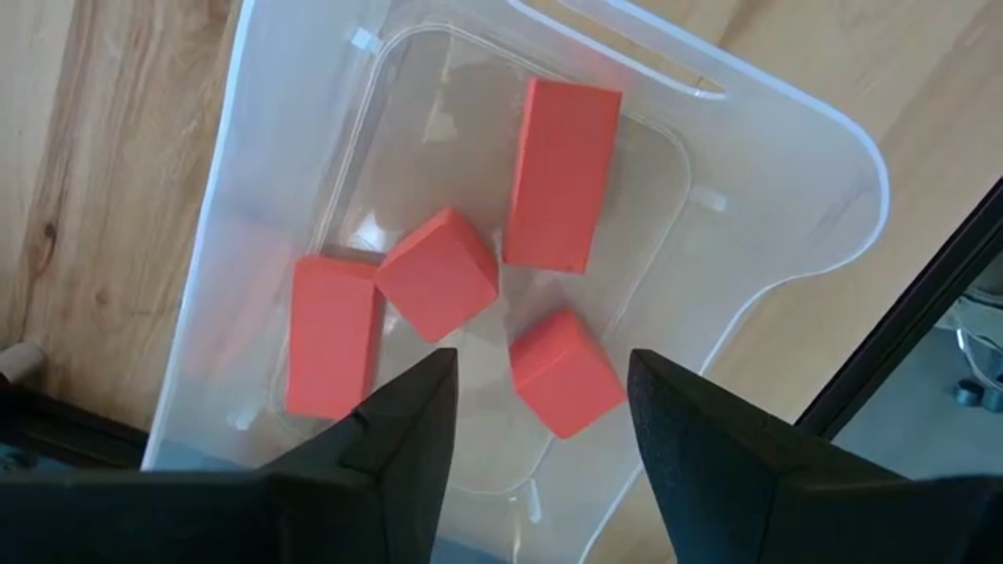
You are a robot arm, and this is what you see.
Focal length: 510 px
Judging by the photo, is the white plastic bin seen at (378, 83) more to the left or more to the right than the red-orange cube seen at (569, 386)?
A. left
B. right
A.
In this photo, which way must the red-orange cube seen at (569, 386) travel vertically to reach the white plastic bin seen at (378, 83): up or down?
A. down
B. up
B.
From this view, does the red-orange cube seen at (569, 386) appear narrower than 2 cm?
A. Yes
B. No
B.
